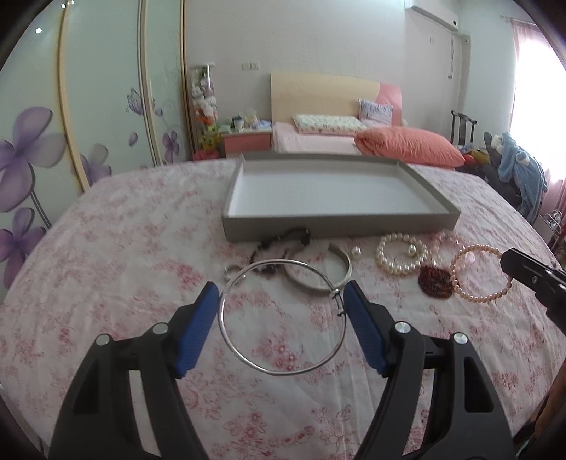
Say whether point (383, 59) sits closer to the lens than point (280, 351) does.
no
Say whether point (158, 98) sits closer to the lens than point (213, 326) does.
no
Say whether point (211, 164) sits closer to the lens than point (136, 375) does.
no
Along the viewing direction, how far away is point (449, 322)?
150 mm
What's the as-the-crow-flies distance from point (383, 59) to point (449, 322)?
2680 mm
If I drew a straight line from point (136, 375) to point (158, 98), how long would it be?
1815 mm
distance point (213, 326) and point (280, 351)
59 mm
